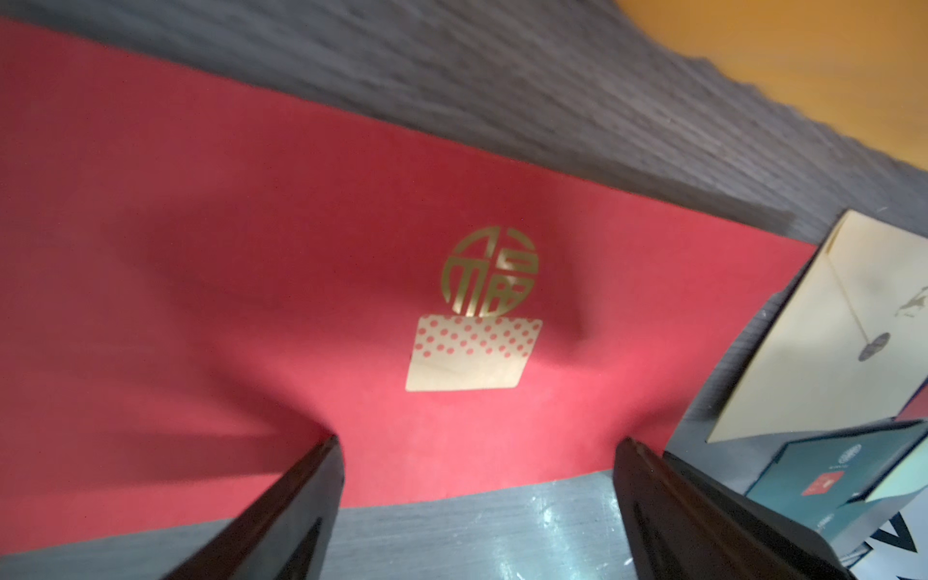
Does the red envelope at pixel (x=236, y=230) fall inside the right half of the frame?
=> No.
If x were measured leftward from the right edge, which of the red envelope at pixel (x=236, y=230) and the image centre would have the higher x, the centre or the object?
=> The object.
